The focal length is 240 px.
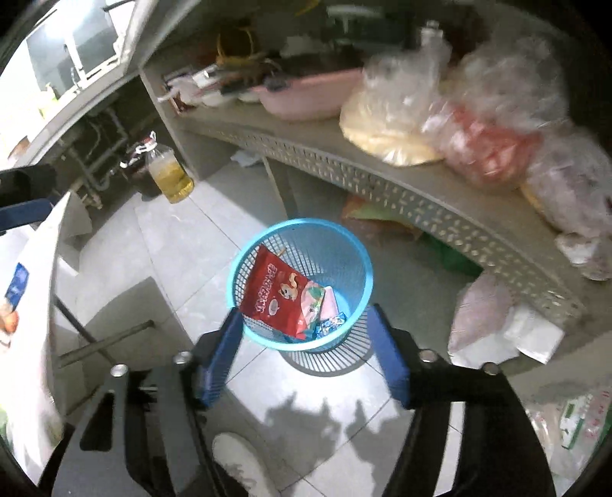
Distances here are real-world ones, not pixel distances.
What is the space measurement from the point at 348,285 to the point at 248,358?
30.8cm

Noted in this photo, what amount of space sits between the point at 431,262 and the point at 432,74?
492mm

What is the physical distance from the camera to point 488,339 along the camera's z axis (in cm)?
29.3

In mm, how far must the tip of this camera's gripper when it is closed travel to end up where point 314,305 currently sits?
416

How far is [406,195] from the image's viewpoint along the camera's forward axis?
0.866 ft

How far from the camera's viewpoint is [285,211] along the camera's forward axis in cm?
69.2

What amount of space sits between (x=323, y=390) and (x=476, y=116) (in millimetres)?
559

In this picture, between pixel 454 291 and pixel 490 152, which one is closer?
pixel 490 152

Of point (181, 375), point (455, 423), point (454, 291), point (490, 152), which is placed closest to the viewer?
point (181, 375)

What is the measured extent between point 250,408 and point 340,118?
0.634 m

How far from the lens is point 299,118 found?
0.401 metres

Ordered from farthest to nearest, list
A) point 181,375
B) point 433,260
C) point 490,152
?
point 433,260 → point 490,152 → point 181,375

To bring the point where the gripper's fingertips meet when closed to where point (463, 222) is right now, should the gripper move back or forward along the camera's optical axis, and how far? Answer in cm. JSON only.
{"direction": "forward", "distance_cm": 9.1}

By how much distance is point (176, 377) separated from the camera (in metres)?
0.069

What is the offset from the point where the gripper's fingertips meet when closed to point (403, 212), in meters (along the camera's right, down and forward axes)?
(0.132, -0.089, 0.160)

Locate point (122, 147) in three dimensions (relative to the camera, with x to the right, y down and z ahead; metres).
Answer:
(-1.122, -0.651, 1.037)

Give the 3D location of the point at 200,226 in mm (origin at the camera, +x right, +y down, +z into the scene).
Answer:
(-412, -103, 884)

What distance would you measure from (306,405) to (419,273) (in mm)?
430

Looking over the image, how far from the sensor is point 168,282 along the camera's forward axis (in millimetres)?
753

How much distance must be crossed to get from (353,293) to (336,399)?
246mm

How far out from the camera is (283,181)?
2.022ft

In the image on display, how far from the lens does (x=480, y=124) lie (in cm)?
17.1

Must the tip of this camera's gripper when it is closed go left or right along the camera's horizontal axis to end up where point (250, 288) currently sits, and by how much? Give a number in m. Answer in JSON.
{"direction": "left", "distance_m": 0.096}

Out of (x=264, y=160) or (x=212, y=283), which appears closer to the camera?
(x=264, y=160)

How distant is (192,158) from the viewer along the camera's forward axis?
38.55 inches

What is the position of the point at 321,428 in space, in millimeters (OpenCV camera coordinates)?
(40, 385, 408)

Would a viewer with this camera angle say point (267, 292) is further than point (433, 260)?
No
